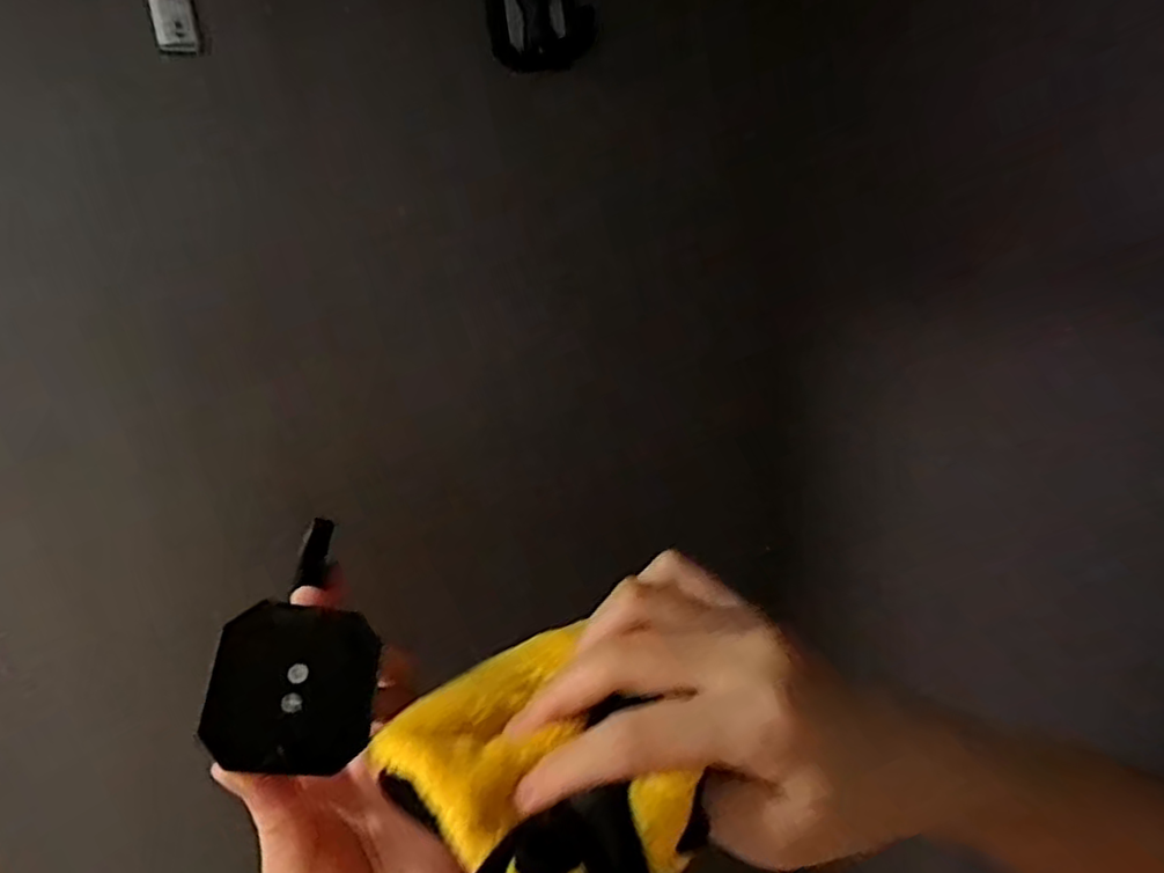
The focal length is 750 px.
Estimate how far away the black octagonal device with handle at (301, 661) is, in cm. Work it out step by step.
Edges: (320, 517), (272, 776)
True span ≈ 10.2 cm
Apparent span = √((320 − 272)² + (776 − 517)²) = 263 px
Distance = focal length × true span ÷ apparent span = 750 × 10.2 ÷ 263 = 29.1 cm
